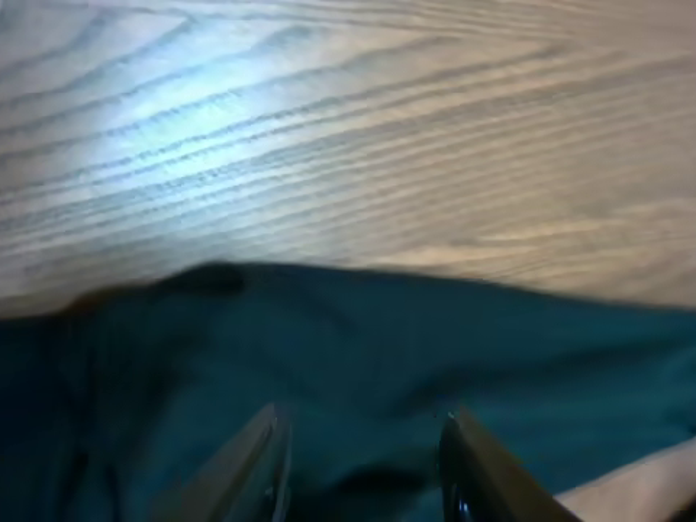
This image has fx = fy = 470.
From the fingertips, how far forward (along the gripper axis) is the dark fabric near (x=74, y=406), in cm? roughly 8.3 centimetres
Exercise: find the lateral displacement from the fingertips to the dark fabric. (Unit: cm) 12.6 centimetres left
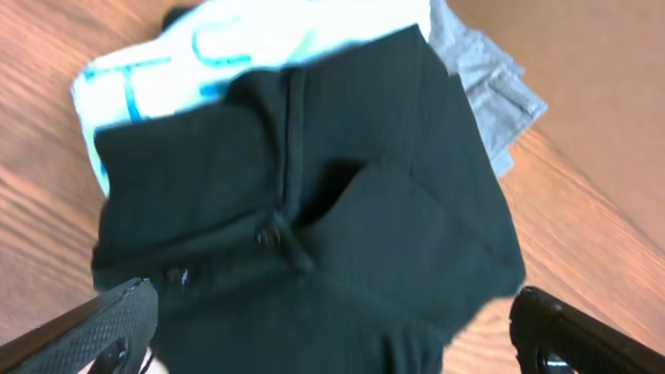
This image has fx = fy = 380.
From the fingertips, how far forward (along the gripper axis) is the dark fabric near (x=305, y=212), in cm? roughly 7.9 centimetres
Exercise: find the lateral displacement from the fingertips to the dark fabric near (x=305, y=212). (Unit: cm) 1.4 centimetres left
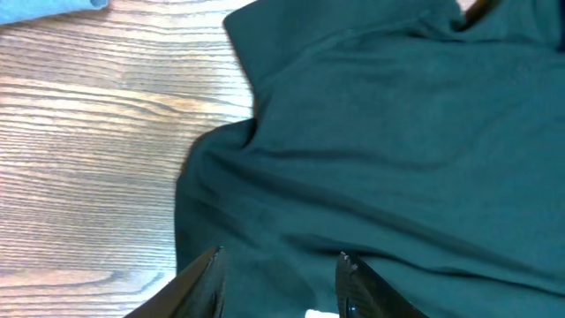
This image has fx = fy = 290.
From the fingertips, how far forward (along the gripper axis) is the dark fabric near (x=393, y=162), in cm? roughly 16.5 centimetres
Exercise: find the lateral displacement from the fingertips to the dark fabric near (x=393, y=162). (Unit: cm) 10.1 centimetres right
